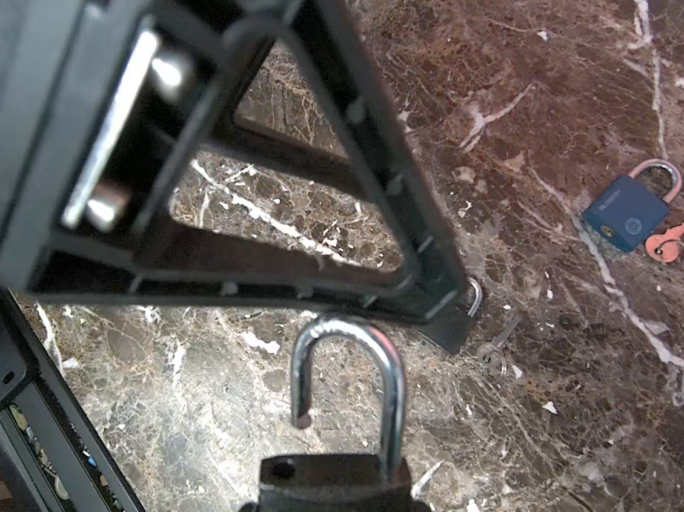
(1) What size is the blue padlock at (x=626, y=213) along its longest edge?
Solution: 67 mm or so.
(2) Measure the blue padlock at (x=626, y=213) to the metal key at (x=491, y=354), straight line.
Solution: Straight line: 123 mm.
